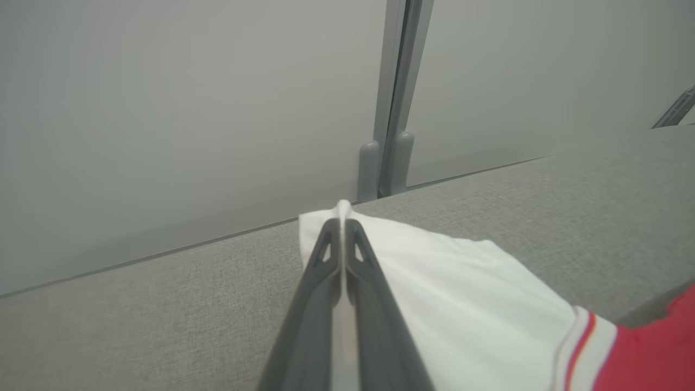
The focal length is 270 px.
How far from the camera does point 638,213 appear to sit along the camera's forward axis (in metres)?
0.238

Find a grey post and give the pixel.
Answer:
(393, 108)
